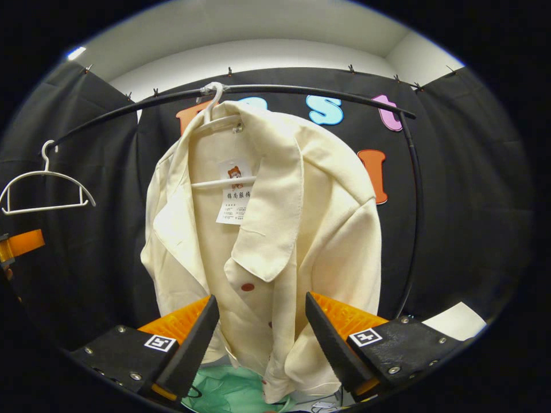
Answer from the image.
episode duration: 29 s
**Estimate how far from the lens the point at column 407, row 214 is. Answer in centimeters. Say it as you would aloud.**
eighty-two centimetres

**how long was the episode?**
29 s

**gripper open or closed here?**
It's open, with the fingers apart.

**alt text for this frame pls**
Cream jacket hanging on a black rail

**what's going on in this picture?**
A cream collared jacket hangs on a white hanger from a black rail, with orange and black gripper fingers in front and a black curtain with colourful letters behind.

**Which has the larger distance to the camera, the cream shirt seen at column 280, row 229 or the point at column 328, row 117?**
the point at column 328, row 117

